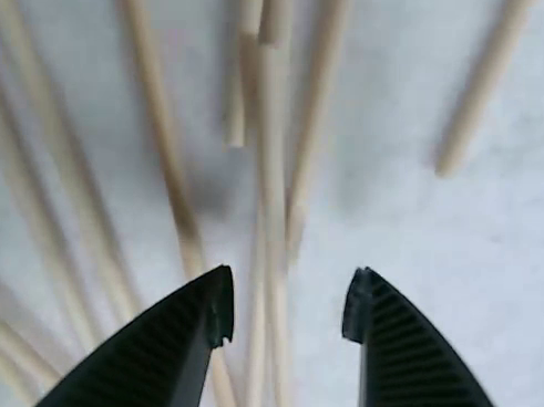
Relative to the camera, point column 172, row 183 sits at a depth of 13.5 cm.
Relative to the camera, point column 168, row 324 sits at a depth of 10.7 cm.
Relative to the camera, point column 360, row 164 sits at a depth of 14.1 cm.
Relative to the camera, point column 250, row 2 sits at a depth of 12.4 cm.
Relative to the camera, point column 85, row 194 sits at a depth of 13.3 cm.
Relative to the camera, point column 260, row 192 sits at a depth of 14.0 cm.
